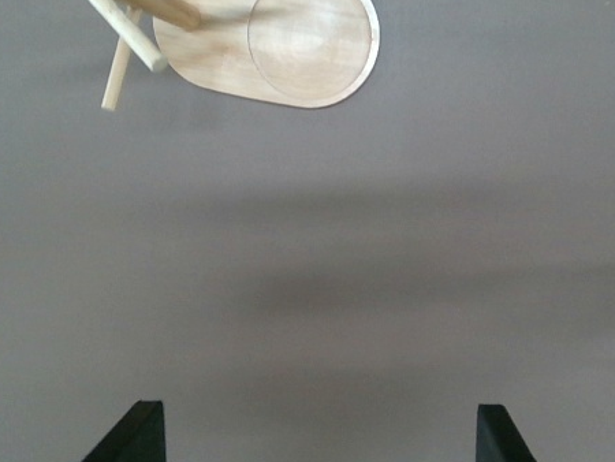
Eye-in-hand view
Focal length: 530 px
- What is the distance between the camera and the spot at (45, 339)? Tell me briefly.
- That's 62 cm.
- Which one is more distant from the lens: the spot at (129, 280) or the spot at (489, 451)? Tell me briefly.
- The spot at (129, 280) is more distant.
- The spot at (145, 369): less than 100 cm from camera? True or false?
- true
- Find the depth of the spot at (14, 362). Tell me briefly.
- About 63 cm from the camera.
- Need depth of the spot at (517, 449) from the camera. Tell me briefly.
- I'd estimate 12 cm.
